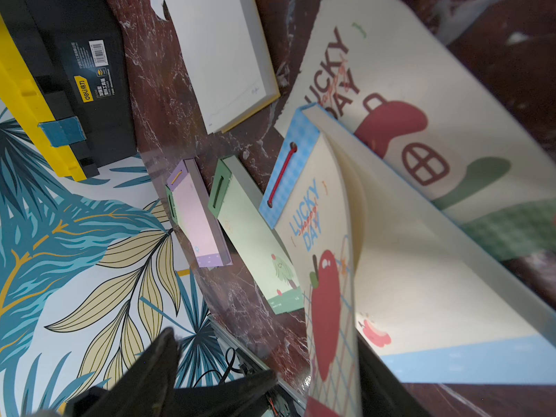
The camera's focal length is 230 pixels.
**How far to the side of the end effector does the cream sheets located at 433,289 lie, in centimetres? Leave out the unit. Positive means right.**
7.9

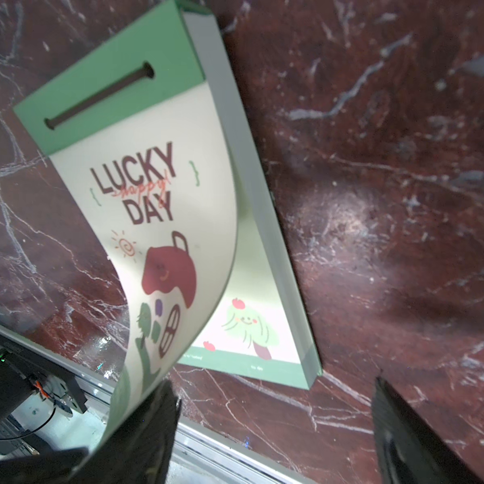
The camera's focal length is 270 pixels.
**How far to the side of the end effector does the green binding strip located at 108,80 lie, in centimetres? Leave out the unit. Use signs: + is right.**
-5.3

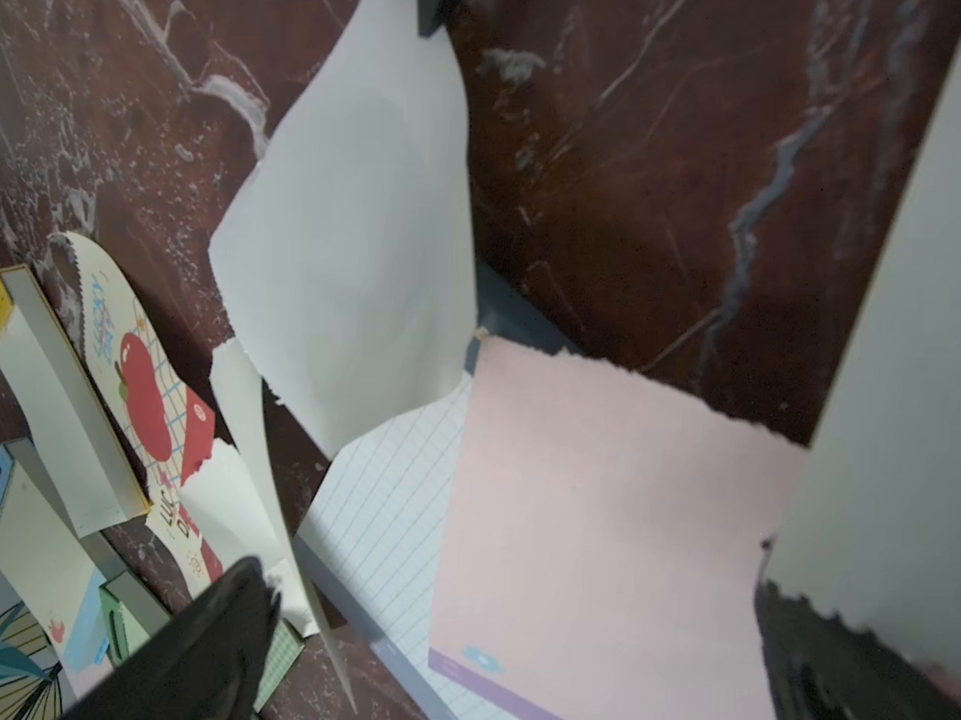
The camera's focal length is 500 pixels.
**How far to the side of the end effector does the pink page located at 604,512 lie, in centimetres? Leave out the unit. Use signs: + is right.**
2.1

